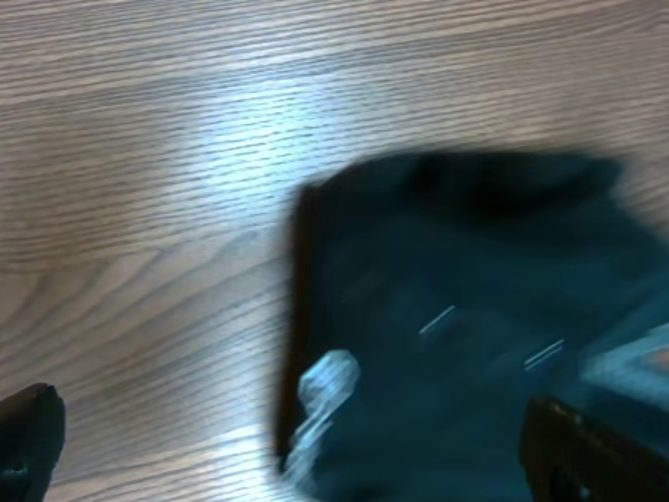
> What's the forward offset of the black garment seen at (x=495, y=235) from the fingertips along the tool axis? Report lengths in mm. Format: JSON
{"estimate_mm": 206}
> I need to center on the black garment seen at (x=495, y=235). Shift left or right? Format: JSON
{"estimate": "right"}
